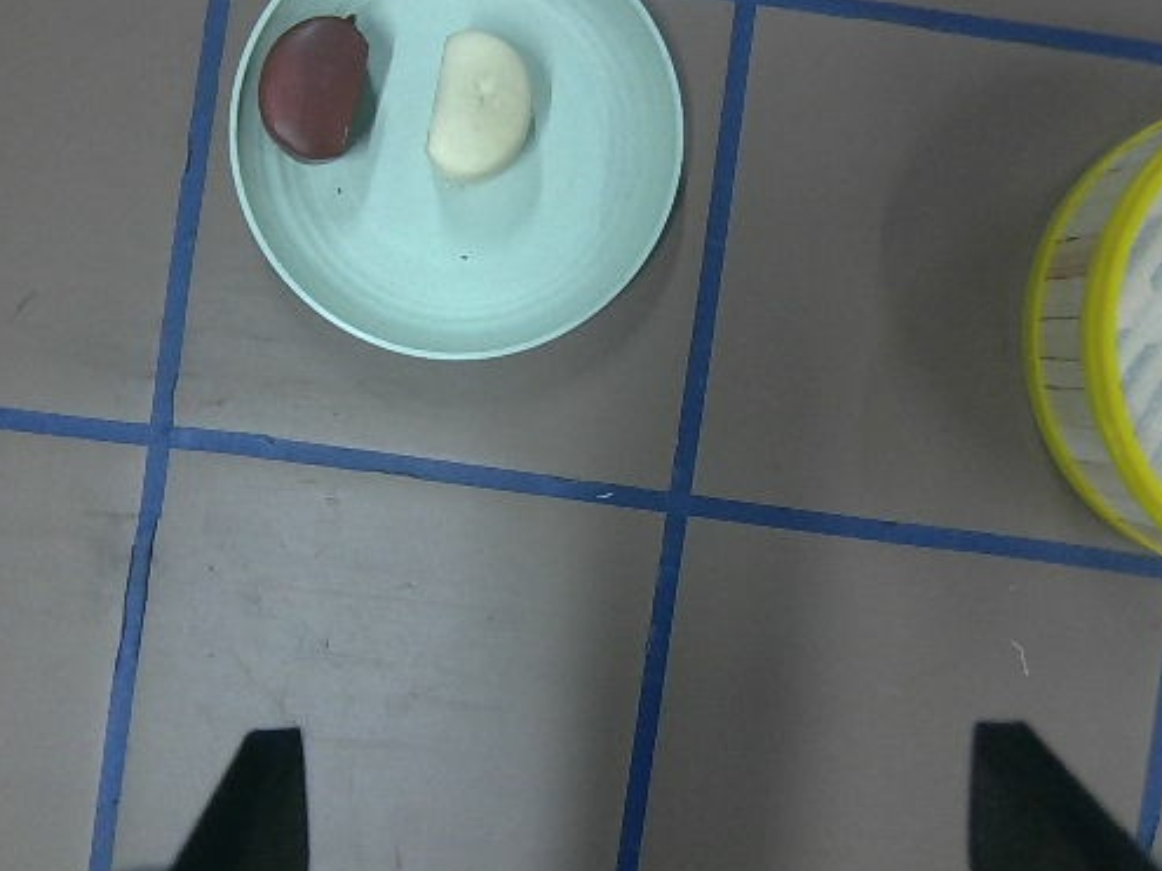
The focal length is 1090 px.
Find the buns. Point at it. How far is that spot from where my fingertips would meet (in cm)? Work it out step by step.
Where the fingertips would meet: at (630, 750), depth ≈ 16.0 cm
Buns: at (484, 109), depth ≈ 46.6 cm
Forward = object depth − fingertip depth = 46.6 − 16.0 = 30.6 cm
Right of the fingertips ≈ -4.0 cm
Down from the fingertips ≈ -16.4 cm
Total distance = √(forward² + right² + down²) = √(30.6² + (-4.0)² + (-16.4)²) = 34.9 cm
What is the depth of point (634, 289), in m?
0.51
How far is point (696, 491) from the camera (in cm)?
50.9
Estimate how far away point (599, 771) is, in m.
0.51
